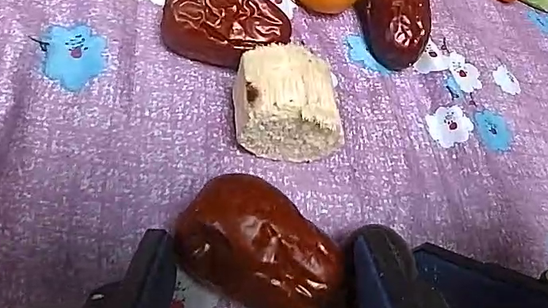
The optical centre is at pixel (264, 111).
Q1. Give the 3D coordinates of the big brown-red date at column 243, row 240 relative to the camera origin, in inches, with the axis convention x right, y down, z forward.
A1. (-0.2, 1.2, 4.4)

